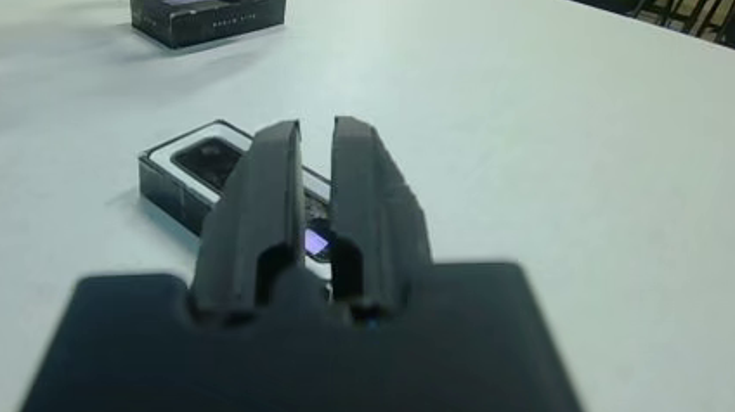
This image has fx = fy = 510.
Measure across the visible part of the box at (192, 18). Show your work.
Actual size ≈ 12.7 cm
Opposite edges: (132, 18), (283, 18)
Apparent size = 283 - 132 = 151 px
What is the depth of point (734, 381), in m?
0.188
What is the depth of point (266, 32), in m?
0.438
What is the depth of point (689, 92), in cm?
45.3
